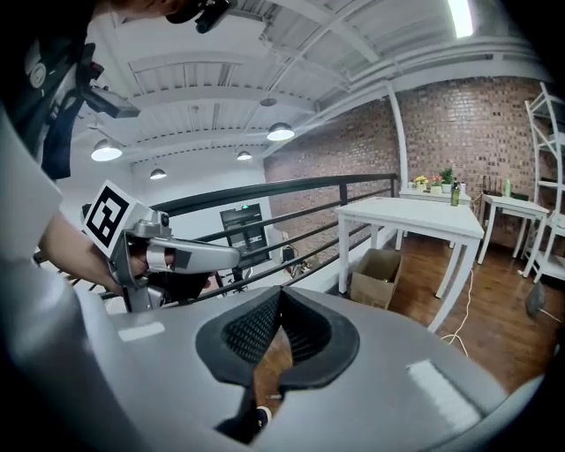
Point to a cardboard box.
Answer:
[375, 275]

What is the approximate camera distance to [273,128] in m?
1.534
